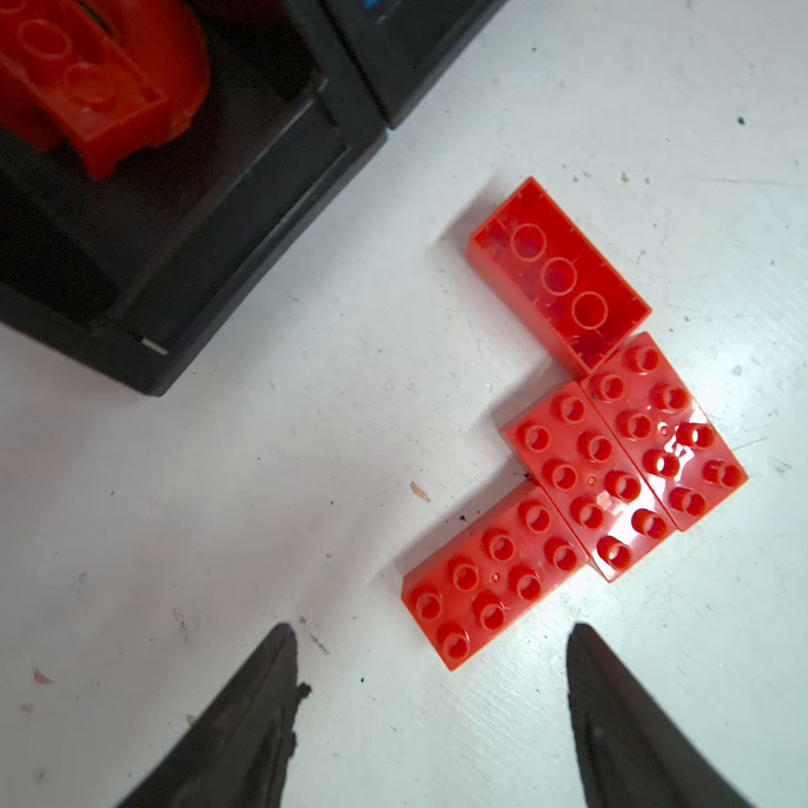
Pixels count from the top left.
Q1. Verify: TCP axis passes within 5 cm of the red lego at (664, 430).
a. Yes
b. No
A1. b.

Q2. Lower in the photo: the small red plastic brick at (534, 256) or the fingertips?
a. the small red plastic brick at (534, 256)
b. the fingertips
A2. b.

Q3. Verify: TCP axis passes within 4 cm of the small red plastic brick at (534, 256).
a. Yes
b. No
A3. b.

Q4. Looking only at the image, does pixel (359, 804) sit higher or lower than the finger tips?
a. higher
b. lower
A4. b.

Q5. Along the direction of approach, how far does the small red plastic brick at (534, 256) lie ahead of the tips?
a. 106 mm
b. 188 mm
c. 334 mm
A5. a.

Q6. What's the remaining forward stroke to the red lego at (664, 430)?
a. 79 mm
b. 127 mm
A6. a.

